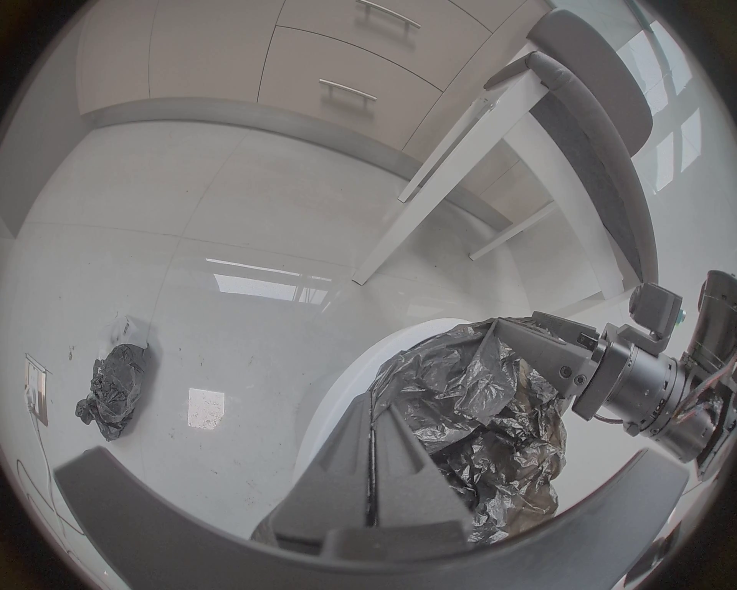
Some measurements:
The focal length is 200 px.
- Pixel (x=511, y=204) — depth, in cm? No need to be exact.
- 70 cm
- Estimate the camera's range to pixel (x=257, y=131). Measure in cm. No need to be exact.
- 47 cm
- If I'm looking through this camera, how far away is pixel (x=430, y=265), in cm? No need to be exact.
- 55 cm
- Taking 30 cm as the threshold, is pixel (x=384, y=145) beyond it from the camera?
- Yes
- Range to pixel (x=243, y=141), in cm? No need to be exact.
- 43 cm
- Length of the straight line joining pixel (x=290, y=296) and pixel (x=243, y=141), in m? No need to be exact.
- 0.52 m
